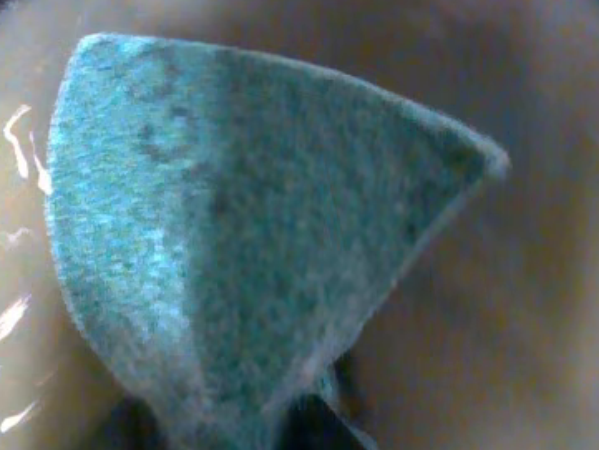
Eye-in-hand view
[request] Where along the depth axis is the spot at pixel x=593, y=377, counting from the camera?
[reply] 125 mm.
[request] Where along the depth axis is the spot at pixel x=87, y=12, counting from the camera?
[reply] 96 mm.
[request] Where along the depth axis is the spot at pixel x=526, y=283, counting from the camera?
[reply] 122 mm.
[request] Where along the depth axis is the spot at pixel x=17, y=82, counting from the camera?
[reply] 92 mm.
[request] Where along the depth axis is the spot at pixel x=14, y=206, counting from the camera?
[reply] 92 mm.
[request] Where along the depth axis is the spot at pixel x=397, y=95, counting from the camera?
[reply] 113 mm.
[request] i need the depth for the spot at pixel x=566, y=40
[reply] 124 mm.
